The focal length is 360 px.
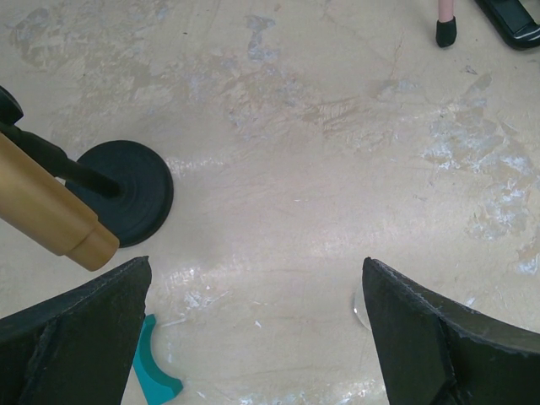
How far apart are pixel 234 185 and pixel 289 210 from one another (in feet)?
0.203

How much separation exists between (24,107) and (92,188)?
0.166 m

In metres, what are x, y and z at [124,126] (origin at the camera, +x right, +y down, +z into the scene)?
(-0.155, -0.081, 0.388)

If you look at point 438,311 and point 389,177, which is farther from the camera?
point 389,177

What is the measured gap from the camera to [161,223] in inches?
14.20

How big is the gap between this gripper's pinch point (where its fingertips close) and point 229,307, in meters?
0.214

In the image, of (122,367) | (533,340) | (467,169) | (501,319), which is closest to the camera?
(533,340)

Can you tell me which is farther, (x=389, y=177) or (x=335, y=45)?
(x=335, y=45)

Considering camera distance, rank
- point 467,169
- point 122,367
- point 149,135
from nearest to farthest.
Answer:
point 122,367 < point 467,169 < point 149,135

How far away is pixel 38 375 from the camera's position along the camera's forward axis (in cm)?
7.6

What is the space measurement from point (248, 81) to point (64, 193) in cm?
24.5

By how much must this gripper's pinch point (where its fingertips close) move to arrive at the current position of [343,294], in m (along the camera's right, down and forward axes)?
(0.075, 0.061, 0.192)

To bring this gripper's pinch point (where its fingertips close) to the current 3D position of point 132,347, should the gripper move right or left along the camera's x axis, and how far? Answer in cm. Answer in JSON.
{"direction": "left", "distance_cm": 4.3}

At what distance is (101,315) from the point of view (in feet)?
0.342

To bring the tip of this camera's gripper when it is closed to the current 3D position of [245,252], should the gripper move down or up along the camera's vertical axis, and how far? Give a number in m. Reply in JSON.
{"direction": "down", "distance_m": 0.023}

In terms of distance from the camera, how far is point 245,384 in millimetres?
332

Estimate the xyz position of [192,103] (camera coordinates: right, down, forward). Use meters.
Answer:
(-0.082, -0.106, 0.388)

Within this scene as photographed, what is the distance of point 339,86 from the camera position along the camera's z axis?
38.0 centimetres

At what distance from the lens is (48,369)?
0.079 meters

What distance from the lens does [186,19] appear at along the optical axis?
407mm

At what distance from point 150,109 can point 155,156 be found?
0.058m

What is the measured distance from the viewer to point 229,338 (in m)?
0.340

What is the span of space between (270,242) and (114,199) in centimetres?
15.8

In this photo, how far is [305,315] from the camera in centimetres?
33.9

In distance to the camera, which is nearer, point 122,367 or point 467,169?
point 122,367

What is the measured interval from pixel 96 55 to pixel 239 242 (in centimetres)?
26.6

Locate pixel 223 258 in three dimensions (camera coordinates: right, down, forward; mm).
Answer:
(-46, 55, 355)
